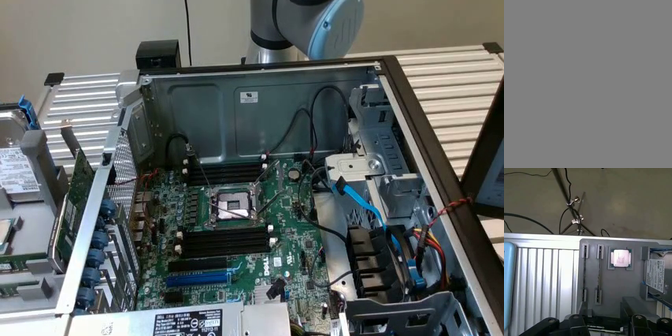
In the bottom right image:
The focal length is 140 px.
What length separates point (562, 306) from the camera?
35.1 centimetres

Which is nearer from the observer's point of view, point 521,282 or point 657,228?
point 521,282

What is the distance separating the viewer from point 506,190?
3.991ft

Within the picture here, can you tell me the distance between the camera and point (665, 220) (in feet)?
4.014

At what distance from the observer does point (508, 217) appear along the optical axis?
1204 mm

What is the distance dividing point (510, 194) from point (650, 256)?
1318mm

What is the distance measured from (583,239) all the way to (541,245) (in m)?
0.109

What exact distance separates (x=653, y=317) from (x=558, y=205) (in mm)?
1180

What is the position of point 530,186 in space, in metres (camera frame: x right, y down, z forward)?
(-0.506, -0.578, 1.220)

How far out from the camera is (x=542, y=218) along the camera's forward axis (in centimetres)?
120.5

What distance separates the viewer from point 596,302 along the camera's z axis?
336mm

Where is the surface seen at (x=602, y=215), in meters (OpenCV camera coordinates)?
(0.132, -0.326, 1.217)

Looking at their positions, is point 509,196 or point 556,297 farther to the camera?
point 509,196

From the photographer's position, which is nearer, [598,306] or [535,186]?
[598,306]

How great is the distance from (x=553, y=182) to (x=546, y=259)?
108.8cm

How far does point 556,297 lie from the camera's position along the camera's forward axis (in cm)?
35.3

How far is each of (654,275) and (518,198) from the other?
129.3 cm

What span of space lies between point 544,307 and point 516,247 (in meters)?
0.168

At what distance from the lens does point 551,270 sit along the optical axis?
14.00 inches

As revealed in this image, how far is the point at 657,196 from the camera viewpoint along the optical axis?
1.232 metres

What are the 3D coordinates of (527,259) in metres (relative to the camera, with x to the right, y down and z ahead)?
(-0.154, 0.020, 0.355)
